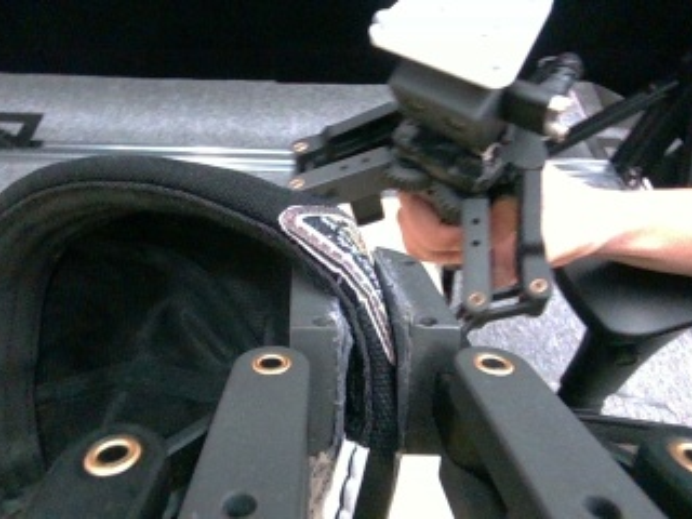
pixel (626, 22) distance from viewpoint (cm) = 127.7
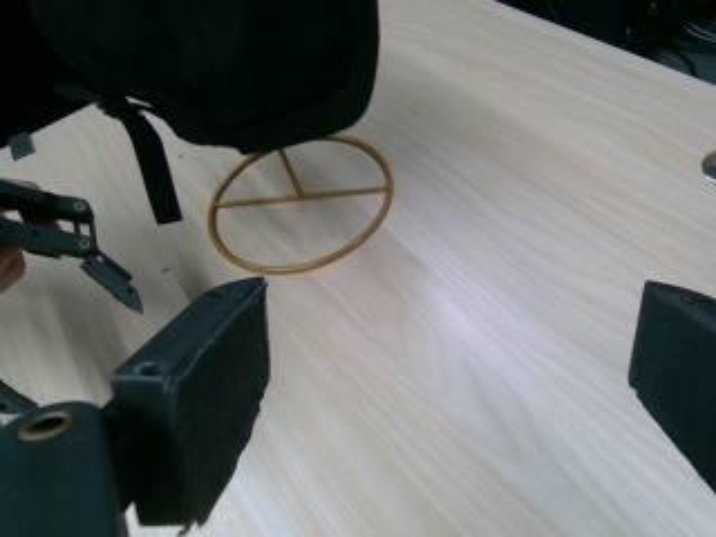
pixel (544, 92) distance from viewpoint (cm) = 43.8
